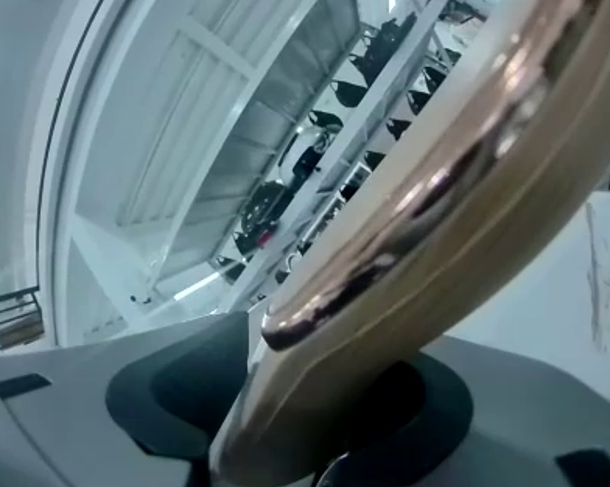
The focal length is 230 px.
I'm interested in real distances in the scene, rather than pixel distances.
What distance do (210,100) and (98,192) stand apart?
132.3 centimetres

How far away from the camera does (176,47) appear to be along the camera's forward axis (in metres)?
1.217

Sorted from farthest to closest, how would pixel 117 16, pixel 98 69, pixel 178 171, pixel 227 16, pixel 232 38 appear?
pixel 178 171, pixel 232 38, pixel 227 16, pixel 98 69, pixel 117 16

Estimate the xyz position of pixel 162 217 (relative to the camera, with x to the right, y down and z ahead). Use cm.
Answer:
(-172.4, -26.9, 258.0)

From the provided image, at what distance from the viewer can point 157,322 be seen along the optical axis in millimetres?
1203

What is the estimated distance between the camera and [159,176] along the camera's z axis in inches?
82.36

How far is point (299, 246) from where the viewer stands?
1.604 meters

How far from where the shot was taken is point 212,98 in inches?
75.10

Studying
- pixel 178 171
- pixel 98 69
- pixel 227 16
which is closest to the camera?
pixel 98 69

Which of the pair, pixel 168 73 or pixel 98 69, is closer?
pixel 98 69

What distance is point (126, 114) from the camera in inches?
44.56

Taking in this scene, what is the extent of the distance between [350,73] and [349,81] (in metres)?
0.053

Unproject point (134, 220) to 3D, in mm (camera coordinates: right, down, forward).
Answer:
(-1819, -185, 2182)

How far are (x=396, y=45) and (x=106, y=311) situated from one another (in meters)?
4.043

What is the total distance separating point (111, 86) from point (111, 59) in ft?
0.703

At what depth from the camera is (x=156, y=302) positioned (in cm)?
126.1

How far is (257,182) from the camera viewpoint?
1536 millimetres

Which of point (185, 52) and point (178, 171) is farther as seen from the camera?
point (178, 171)

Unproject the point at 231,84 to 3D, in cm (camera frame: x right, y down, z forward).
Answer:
(-74.8, -156.9, 194.9)

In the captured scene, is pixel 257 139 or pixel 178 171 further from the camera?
pixel 178 171

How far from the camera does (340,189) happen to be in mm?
1408

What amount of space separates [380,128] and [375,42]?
0.569 meters

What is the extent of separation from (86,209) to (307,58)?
179.5 cm
